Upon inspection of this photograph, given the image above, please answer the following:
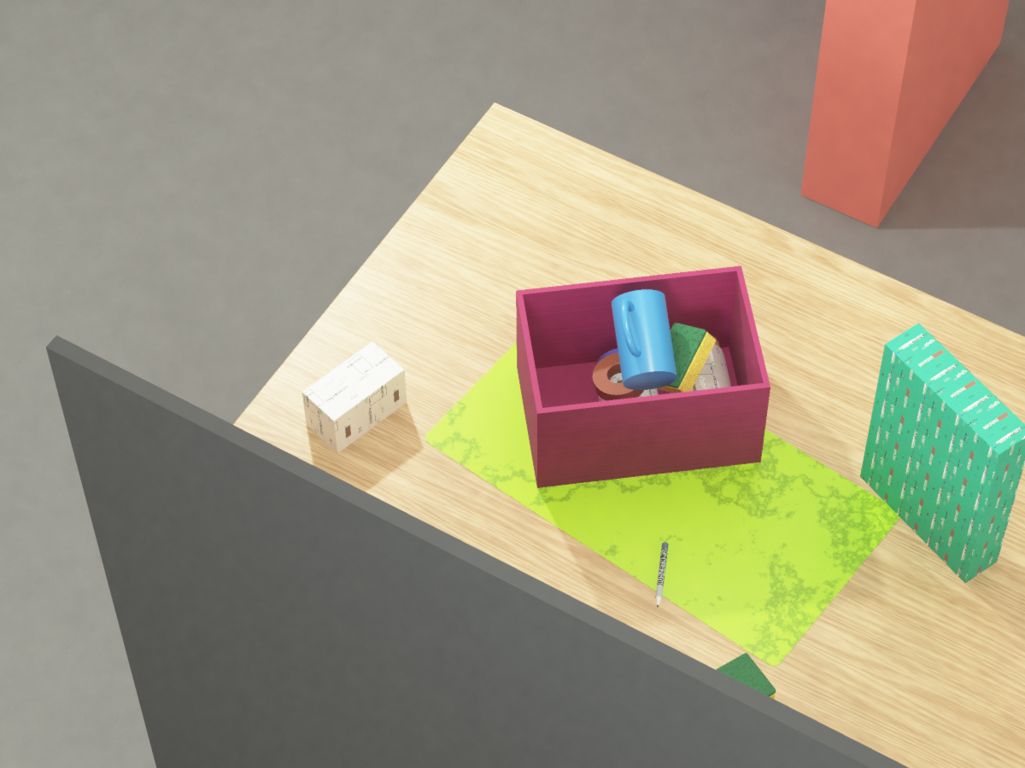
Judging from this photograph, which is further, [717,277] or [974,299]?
[974,299]

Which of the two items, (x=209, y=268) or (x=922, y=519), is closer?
(x=922, y=519)

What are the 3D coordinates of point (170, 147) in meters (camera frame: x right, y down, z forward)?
(-0.663, -0.460, 4.871)

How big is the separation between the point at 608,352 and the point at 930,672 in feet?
1.973

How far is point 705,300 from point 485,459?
0.362 meters

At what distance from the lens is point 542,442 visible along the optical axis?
3.227 metres

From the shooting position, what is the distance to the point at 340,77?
497.6cm

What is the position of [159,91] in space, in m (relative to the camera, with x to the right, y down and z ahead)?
(-0.697, -0.577, 4.957)

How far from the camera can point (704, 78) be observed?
496.8 cm

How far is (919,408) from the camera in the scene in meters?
3.090

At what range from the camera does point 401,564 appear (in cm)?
276.9

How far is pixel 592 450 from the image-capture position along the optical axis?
325.7 cm

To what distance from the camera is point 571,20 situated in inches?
199.35

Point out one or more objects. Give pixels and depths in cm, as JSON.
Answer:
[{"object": "sponge", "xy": [688, 355], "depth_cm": 326.7}, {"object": "pen", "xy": [661, 573], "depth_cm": 322.2}]

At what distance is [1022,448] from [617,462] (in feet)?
1.796

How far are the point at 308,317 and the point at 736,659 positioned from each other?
1.701 metres

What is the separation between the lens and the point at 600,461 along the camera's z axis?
3.280 meters

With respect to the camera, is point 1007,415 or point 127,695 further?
point 127,695
